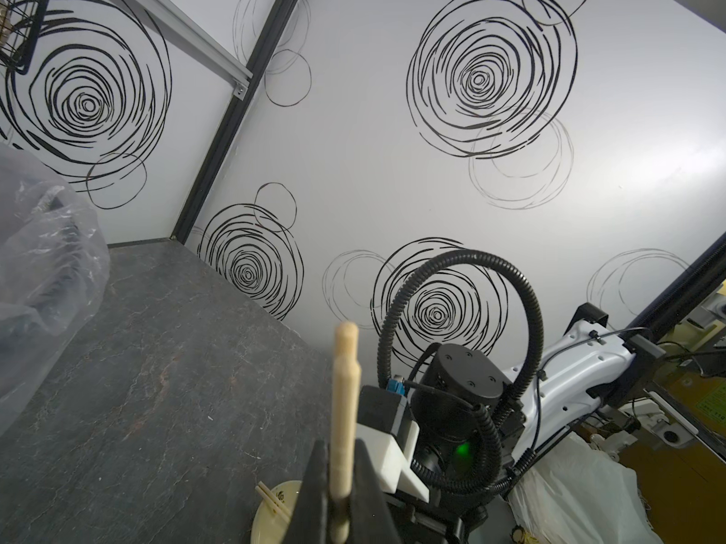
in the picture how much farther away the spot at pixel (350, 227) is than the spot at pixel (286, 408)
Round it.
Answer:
21 cm.
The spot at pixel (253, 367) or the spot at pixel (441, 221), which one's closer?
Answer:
The spot at pixel (253, 367).
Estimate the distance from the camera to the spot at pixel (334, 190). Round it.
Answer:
73 cm.
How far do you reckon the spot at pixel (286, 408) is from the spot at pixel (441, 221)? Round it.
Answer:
50 cm.
